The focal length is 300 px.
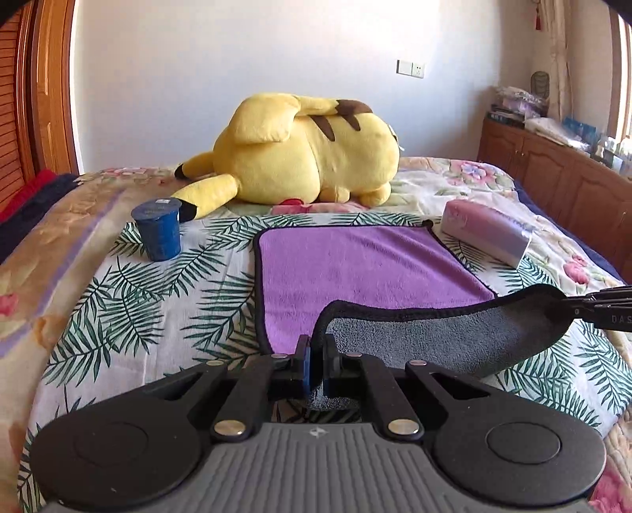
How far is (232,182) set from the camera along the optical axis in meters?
0.484

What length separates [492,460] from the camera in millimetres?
43

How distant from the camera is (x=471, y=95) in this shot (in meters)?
1.390

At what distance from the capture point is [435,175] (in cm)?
81.8

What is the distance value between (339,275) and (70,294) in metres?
0.351

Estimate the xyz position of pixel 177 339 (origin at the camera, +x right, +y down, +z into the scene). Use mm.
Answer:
(-129, 60, 240)

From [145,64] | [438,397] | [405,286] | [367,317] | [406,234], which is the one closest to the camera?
[438,397]

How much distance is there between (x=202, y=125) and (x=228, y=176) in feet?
3.674

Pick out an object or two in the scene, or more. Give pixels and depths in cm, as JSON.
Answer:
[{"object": "blue cup", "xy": [157, 229], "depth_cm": 31.2}, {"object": "purple towel", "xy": [367, 264], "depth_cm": 35.8}, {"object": "yellow plush toy", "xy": [300, 154], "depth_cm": 50.9}]

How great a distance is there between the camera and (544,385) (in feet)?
0.691

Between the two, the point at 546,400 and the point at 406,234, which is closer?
the point at 546,400

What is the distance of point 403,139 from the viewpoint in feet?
5.036

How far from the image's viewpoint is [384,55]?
1231 millimetres

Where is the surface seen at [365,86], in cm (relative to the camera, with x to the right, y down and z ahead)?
(24.7, -100.2, 133.1)

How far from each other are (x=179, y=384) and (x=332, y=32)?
5.418 ft

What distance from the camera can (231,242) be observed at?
0.382m

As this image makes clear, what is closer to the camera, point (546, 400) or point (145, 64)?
point (546, 400)

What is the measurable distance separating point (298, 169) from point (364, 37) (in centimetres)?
126.3
